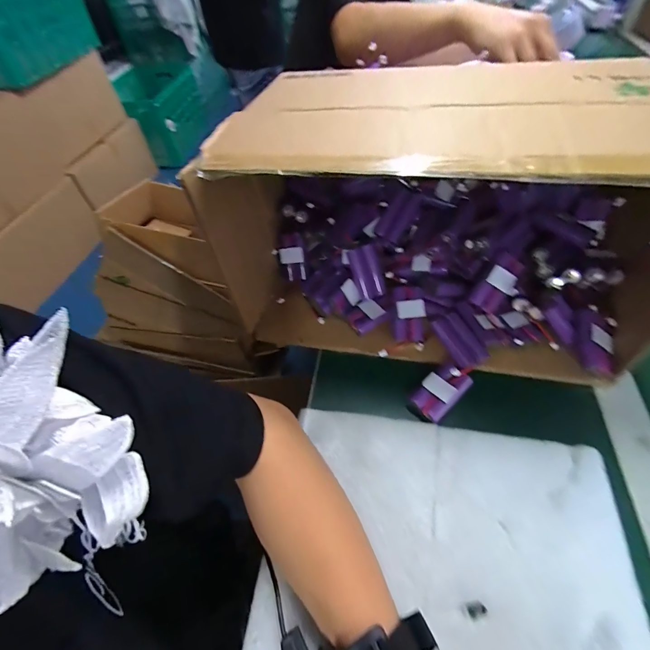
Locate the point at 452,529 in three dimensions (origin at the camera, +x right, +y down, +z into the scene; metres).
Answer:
(0.107, 0.171, 0.281)

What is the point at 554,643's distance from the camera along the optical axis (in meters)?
0.237

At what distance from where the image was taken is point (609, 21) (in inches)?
44.44

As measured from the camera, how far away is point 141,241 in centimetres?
70.2

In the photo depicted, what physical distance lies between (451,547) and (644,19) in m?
1.685

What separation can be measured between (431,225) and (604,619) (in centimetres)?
40.4

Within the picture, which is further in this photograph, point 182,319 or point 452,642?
point 182,319

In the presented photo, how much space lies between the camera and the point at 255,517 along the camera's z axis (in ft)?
0.858

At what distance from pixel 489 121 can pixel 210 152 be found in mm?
226

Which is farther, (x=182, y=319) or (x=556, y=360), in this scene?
(x=182, y=319)

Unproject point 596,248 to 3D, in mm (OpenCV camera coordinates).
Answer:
(319, -90, 396)

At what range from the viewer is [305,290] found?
46.8 centimetres

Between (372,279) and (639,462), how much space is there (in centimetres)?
31.5

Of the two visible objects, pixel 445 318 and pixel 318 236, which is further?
pixel 318 236

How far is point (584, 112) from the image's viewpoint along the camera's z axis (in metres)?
0.264

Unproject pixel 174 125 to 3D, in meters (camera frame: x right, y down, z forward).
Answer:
(-0.912, -1.205, 2.040)

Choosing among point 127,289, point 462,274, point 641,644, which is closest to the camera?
point 641,644

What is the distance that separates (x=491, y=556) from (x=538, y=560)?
0.114ft

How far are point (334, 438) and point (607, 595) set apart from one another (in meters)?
0.236

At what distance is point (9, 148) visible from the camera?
110.5 centimetres

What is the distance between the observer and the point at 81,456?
14.5 centimetres

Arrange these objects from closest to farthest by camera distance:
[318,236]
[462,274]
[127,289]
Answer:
[462,274]
[318,236]
[127,289]

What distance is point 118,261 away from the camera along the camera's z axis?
75.5 centimetres
